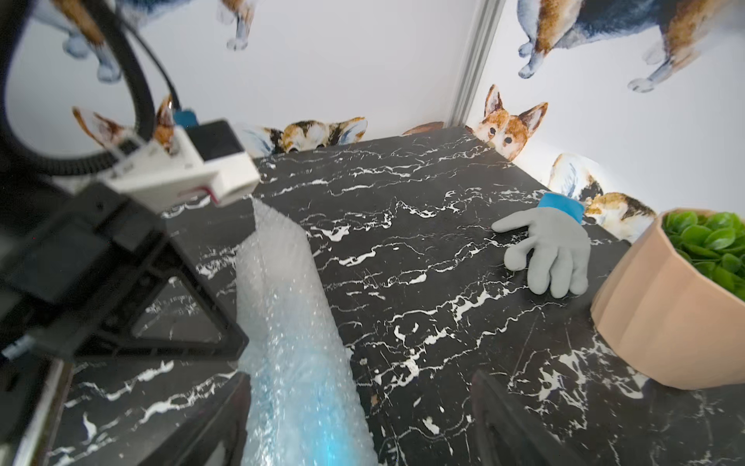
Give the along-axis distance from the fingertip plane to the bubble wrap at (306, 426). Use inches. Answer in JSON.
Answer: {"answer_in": 1.6}
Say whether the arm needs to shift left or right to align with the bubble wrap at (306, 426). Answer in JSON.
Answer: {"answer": "left"}
